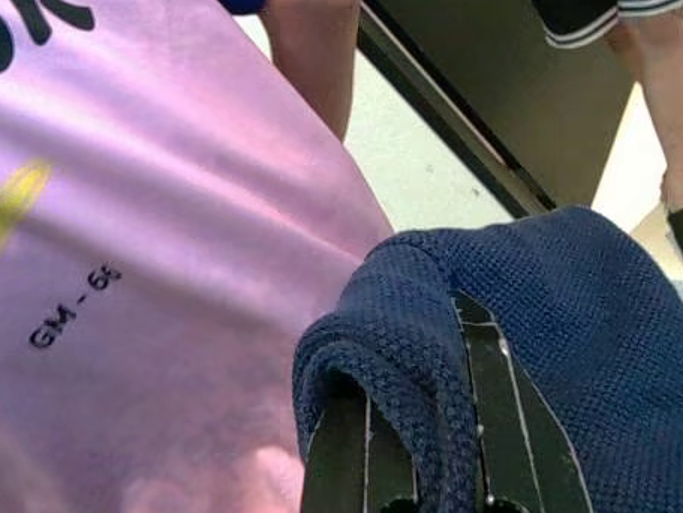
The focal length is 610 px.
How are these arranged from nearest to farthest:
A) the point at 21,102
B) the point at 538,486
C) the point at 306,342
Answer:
the point at 538,486 < the point at 306,342 < the point at 21,102

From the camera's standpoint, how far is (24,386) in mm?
353

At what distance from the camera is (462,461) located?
6.8 centimetres

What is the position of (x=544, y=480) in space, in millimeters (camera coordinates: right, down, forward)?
(22, 24, 65)

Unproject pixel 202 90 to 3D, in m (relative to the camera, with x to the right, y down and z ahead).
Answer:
(-0.083, -0.100, 0.374)

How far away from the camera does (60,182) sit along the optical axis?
1.054 feet

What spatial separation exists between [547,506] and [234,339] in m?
0.342

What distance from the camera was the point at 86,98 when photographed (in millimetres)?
328

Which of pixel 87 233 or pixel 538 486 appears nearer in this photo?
pixel 538 486

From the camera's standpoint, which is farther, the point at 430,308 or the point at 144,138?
the point at 144,138

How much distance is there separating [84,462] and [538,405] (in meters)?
0.386

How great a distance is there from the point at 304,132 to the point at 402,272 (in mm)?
341

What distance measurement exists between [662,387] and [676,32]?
121.3 cm

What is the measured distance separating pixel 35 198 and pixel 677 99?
120.3cm

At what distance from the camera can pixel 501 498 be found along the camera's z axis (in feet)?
0.208

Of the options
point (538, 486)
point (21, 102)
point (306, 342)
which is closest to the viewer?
point (538, 486)

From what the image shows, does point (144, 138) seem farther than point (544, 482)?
Yes

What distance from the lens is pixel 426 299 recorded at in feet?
0.300

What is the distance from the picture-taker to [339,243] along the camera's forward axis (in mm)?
442

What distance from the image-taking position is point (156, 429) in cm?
40.4

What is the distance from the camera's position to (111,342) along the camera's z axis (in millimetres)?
362

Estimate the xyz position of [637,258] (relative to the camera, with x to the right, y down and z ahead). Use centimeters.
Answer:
(6.7, 0.1, 13.4)

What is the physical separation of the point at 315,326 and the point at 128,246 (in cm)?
27.8
